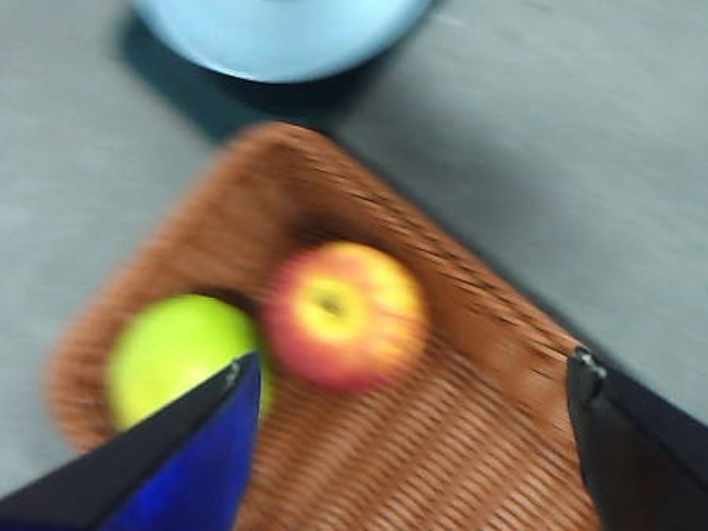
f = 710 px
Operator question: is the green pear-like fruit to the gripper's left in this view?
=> yes
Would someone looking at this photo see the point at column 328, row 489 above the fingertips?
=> no
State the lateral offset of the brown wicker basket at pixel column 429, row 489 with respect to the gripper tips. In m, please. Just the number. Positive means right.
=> 0.007
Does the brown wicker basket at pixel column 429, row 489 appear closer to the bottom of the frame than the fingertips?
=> yes
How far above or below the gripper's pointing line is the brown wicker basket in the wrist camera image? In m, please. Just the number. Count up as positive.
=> -0.180
